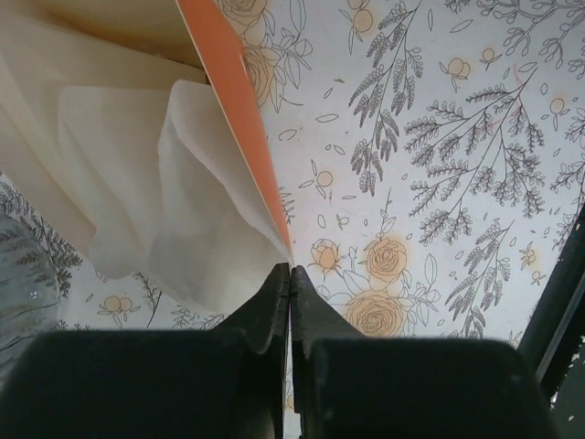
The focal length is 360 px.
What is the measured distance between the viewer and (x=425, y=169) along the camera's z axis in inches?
8.49

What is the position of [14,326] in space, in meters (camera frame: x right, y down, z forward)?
(-0.140, 0.052, 0.176)

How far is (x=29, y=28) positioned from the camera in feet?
0.297

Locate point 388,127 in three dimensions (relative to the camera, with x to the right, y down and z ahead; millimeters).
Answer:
(56, -56, 208)

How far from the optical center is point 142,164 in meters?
0.103

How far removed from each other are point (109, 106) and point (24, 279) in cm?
14.1

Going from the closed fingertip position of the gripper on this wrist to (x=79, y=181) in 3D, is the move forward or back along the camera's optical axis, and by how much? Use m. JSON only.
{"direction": "back", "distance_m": 0.053}

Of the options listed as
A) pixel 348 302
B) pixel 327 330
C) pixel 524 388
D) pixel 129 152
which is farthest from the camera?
pixel 348 302

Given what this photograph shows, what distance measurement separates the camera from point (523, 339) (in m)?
0.248

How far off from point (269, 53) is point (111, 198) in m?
0.132

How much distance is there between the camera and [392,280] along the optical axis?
22.9 cm

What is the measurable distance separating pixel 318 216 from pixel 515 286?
0.144 m

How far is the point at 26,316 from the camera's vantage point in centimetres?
18.2

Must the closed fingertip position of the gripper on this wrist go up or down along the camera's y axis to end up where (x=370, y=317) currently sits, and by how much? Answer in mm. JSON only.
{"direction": "down", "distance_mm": 43}

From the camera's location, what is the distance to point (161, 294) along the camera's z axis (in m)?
0.219

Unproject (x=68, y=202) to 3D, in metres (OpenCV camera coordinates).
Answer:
(-0.064, -0.006, 0.099)

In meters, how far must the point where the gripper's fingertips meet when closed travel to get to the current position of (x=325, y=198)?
0.076

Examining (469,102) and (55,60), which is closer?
(55,60)

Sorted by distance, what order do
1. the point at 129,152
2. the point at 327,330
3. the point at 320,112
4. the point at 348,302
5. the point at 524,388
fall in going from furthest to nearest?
1. the point at 348,302
2. the point at 320,112
3. the point at 129,152
4. the point at 327,330
5. the point at 524,388

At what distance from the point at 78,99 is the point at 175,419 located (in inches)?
3.58

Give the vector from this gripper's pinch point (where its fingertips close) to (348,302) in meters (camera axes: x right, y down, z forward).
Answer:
(0.037, 0.032, 0.080)

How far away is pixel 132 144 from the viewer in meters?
0.101

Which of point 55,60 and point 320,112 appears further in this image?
point 320,112

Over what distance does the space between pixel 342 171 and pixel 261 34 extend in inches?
3.45

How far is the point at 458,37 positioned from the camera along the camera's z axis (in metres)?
0.201

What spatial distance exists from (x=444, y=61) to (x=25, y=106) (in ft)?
0.665

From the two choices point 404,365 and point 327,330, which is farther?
point 327,330
